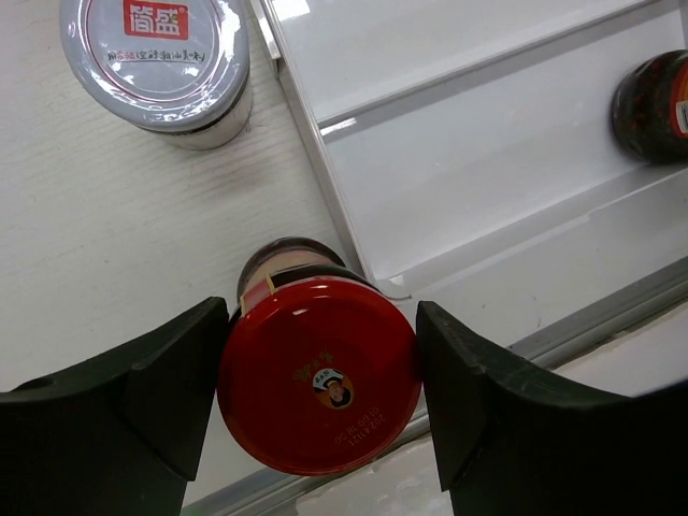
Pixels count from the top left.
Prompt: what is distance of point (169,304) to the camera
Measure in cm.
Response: 25.0 cm.

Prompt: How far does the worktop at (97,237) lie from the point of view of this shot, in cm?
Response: 23.7 cm.

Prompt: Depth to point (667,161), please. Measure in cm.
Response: 26.3 cm.

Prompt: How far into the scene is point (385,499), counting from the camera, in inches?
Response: 11.6 in.

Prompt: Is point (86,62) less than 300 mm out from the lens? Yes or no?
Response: Yes.

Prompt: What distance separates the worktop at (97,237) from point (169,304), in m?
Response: 0.055 m.

